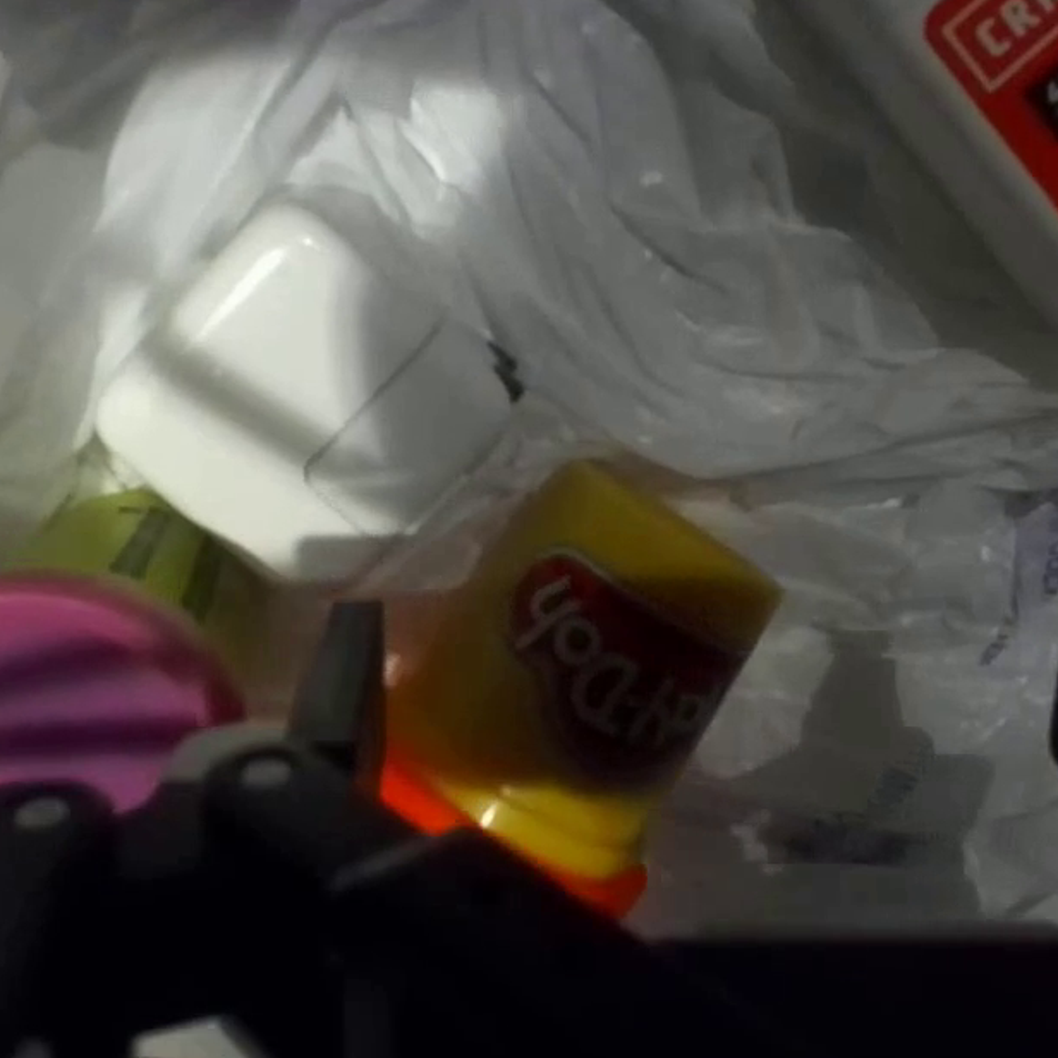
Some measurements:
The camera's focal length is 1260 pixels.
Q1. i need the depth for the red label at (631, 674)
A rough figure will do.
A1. approx. 17 cm

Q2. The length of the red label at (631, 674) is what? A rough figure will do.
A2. approx. 3 cm

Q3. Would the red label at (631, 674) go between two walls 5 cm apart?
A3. yep

